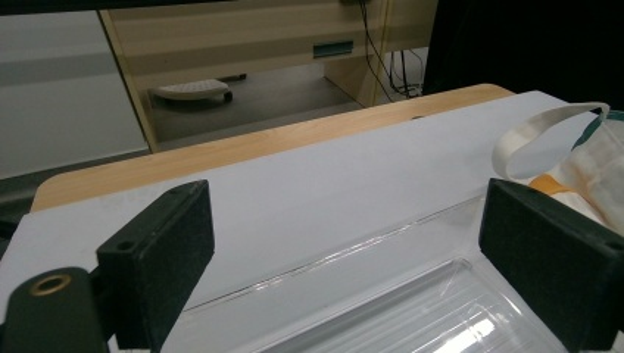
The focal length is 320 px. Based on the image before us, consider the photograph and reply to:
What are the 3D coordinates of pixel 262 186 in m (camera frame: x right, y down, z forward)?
(-0.058, 0.011, 0.371)

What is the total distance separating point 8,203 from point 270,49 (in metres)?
1.185

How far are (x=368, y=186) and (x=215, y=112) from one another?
5.181ft

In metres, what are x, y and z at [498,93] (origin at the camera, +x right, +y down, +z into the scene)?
(0.367, -0.164, 0.628)

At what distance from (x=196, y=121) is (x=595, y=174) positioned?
1.714 m

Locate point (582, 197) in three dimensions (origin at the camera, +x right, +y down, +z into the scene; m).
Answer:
(0.214, 0.017, 0.252)

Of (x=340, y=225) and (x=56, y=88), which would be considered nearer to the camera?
(x=340, y=225)

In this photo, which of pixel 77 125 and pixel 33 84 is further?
pixel 77 125

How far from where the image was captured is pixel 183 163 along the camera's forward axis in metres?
0.429

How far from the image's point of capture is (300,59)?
148.3cm

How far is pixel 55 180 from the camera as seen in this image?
400 mm

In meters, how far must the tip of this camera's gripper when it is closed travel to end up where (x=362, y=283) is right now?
0.181

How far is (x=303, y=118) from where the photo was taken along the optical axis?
5.721ft

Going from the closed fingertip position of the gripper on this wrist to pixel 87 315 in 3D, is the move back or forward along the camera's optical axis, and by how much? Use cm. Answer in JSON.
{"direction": "back", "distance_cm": 6.2}

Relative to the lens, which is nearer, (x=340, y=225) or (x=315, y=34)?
(x=340, y=225)

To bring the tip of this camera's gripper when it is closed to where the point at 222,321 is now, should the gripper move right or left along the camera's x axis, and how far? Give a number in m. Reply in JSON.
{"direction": "left", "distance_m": 0.078}

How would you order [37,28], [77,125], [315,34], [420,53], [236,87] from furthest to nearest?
[236,87]
[420,53]
[315,34]
[77,125]
[37,28]

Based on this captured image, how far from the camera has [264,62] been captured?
4.638 feet

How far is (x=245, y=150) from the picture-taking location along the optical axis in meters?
0.457

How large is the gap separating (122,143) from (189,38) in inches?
20.55

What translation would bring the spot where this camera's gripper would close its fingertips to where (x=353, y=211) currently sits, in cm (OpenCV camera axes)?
(3.4, 3.0, 22.5)

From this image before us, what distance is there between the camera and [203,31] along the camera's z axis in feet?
4.036

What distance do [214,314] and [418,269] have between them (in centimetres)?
17.5

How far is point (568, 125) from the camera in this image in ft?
1.603

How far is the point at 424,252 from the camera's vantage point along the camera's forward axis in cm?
29.6

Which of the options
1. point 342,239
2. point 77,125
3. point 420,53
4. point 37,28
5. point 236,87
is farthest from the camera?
point 236,87

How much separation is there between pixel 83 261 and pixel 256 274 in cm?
15.9
